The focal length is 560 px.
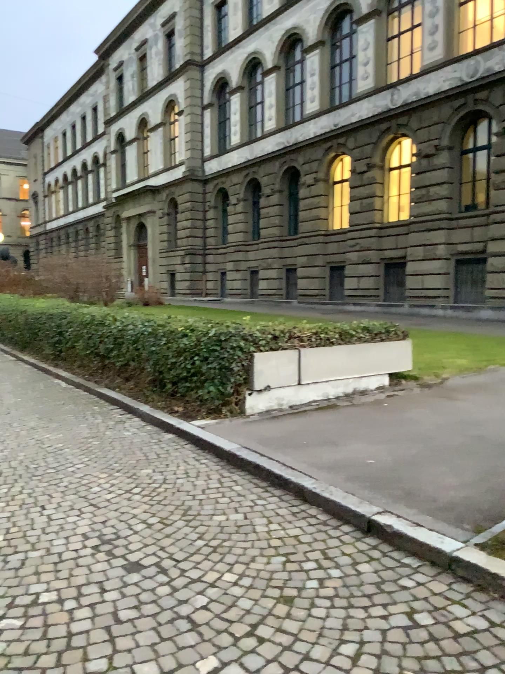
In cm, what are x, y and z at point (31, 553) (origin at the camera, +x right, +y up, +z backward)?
(-127, -129, -321)

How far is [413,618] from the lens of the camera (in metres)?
2.56

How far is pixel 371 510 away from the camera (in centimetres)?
355

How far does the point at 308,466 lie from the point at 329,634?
1945 mm

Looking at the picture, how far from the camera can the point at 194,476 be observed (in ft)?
14.9

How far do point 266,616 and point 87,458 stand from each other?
9.21 feet

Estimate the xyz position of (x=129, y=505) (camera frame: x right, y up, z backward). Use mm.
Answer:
(-859, -1231, -3898)

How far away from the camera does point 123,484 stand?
170 inches

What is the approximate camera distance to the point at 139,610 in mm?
2633

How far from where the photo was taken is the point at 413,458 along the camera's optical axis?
448 centimetres

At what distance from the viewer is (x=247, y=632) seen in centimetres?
247

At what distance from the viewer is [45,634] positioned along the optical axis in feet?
8.04

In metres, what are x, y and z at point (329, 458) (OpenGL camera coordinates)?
(0.64, -1.06, -4.58)

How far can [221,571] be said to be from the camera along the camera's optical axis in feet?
9.82

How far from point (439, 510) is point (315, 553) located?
885mm
